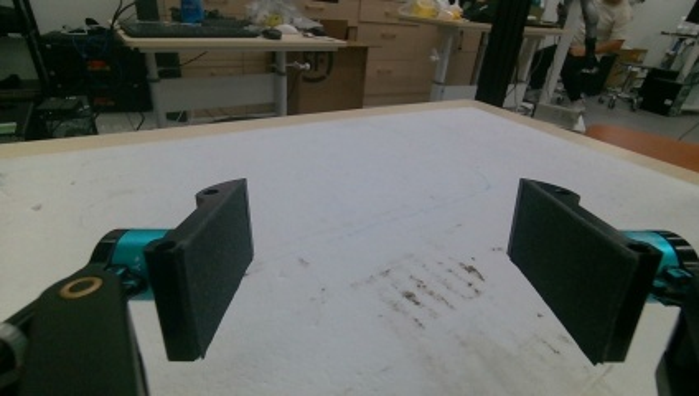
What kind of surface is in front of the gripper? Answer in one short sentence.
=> It is a flat white tabletop with some dark smudges and a light tan edge.
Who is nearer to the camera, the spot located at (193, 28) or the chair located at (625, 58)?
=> spot located at (193, 28)
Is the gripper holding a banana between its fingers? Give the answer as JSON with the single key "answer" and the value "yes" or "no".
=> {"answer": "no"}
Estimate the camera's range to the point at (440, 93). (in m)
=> 2.10
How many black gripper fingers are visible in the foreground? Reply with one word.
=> Two
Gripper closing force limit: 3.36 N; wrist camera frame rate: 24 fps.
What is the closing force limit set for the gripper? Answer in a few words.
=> 3.36 N
